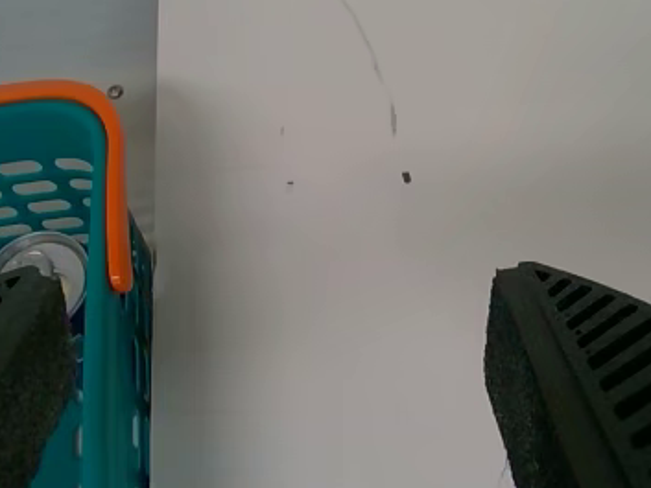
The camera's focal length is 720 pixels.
Prompt: What's the distance from my viewpoint to the spot at (x=165, y=455) (mm)? Just the number.
Response: 313

Prompt: Less than 200 millimeters between the lens and the spot at (x=554, y=439)? True or false?
Response: true

Prompt: Looking at this photo, what's the depth of the spot at (x=0, y=264) (mm)? Just the number.
Response: 347

